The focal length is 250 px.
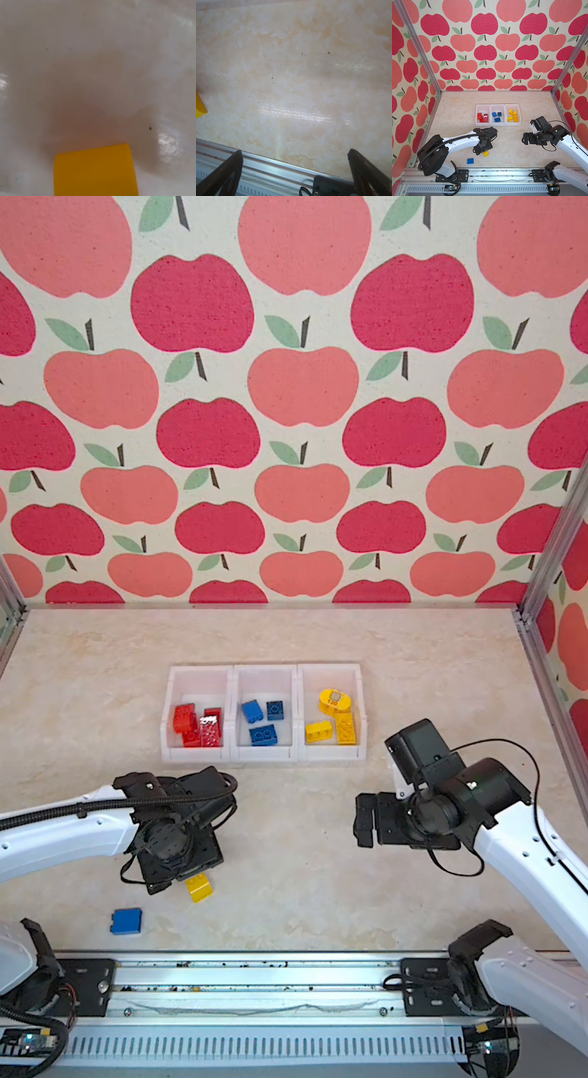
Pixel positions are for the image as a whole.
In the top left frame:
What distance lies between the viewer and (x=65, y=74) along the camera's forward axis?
93 millimetres

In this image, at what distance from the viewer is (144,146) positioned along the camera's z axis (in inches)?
4.25

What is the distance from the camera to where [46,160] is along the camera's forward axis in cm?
10.8

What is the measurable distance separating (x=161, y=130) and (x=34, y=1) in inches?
2.67

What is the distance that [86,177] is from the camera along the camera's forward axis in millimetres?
98

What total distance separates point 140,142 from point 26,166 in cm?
5.0

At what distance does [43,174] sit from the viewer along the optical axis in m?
0.11

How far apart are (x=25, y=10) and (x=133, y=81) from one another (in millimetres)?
45

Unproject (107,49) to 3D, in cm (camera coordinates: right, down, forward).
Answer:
(0.3, -1.6, 9.0)

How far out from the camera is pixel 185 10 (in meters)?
0.09

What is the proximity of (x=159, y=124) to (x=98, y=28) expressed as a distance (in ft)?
0.15

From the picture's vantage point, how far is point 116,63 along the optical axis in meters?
0.09

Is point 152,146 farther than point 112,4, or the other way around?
point 152,146

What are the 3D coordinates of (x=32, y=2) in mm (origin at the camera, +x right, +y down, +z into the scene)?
(-22, -30, 83)

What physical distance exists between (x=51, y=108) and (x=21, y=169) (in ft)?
0.10

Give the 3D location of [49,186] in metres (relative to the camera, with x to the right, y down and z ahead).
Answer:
(-0.022, 0.037, 0.114)

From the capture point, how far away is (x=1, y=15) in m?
0.08

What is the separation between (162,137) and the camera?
10.7cm

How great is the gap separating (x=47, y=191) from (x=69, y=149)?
0.077ft

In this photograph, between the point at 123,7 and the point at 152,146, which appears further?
the point at 152,146

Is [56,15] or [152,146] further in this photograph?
[152,146]
